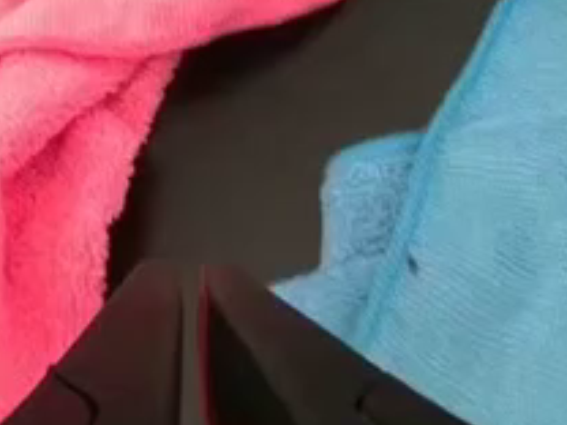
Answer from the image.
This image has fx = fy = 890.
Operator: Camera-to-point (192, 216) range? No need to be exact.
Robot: Estimated at 27cm.
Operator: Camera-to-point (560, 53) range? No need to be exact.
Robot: Estimated at 27cm.
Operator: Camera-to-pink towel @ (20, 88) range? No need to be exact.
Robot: Estimated at 25cm.
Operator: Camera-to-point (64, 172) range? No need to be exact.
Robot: Estimated at 26cm.
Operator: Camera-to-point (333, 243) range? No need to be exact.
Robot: Estimated at 24cm.
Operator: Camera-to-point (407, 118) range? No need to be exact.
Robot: Estimated at 27cm.
